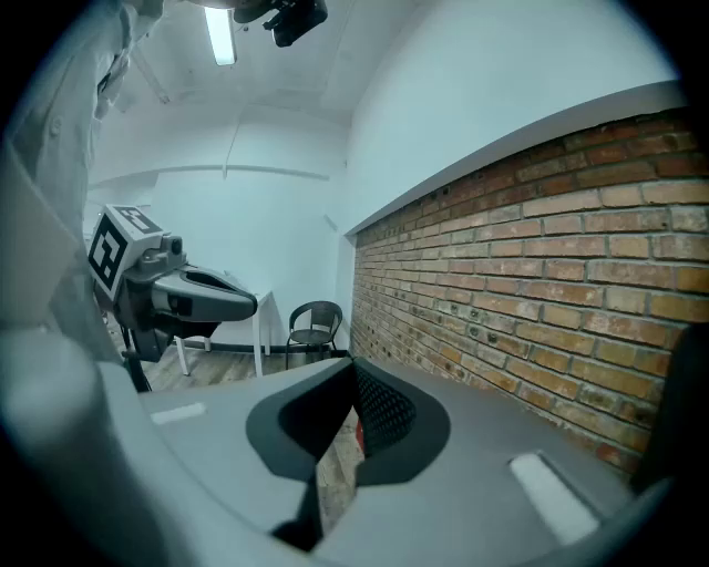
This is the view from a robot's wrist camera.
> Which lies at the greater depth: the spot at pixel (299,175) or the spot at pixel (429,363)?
the spot at pixel (299,175)
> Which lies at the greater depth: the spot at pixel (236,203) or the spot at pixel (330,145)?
the spot at pixel (330,145)
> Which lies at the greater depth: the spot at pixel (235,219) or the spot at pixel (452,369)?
the spot at pixel (235,219)
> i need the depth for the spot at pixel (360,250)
roughly 5.6ft
